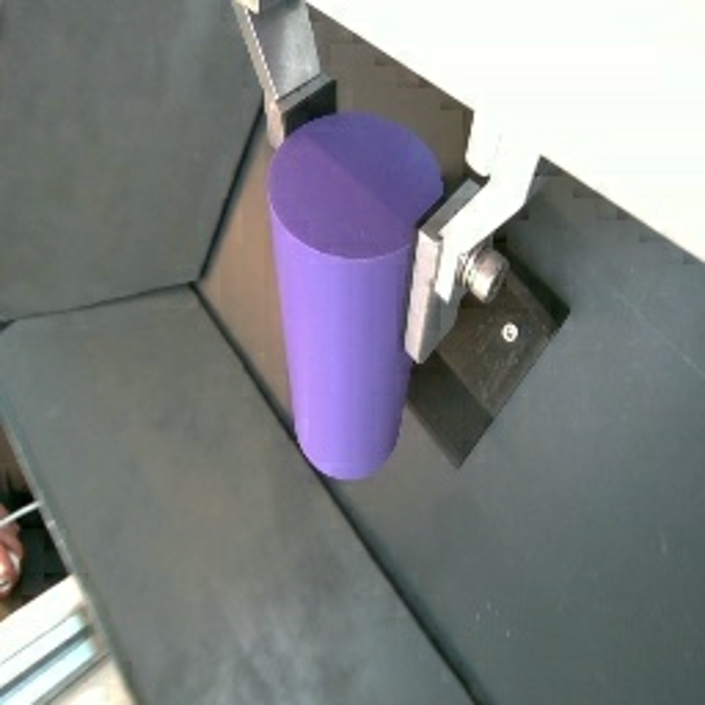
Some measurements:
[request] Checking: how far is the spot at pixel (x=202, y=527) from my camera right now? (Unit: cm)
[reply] 39.3 centimeters, roughly.
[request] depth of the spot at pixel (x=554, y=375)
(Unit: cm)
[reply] Looks like 29.6 centimeters.
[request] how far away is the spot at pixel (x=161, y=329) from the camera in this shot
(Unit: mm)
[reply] Roughly 459 millimeters from the viewpoint.
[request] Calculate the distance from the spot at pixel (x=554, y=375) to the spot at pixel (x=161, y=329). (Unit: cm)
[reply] Roughly 38.0 centimeters in a straight line.
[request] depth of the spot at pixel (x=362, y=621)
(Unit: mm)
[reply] The camera is 367 millimeters from the spot at pixel (x=362, y=621).
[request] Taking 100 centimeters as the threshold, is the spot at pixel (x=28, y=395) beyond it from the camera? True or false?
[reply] False
